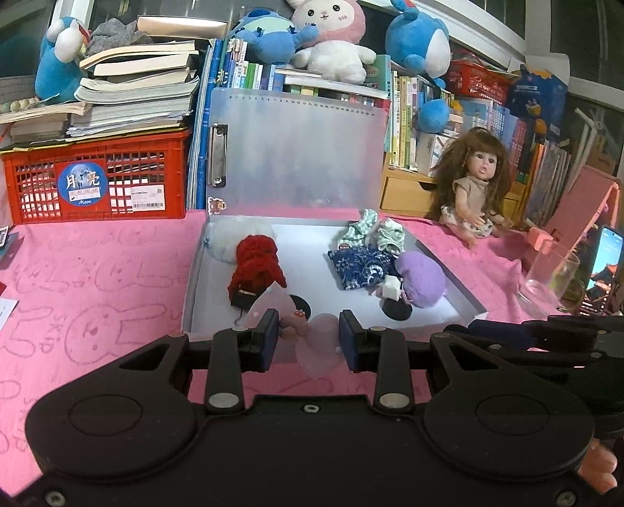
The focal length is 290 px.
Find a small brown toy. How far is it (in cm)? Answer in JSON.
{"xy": [293, 325], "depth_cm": 15.0}
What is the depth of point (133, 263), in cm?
31.6
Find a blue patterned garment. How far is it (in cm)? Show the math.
Pixel: (360, 267)
Endpoints: (334, 269), (395, 265)
Size in the image = √((395 - 334)² + (269 - 265)²) = 61 px
Actual size ≈ 7.5 cm
Distance from the camera = focal length × actual size / size in the image = 290 × 7.5 / 61 = 35.7 cm
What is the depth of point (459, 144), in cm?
54.0
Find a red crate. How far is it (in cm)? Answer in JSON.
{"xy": [97, 179], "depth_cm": 37.8}
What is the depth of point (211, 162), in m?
0.418
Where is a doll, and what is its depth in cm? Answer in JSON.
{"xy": [474, 183], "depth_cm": 53.7}
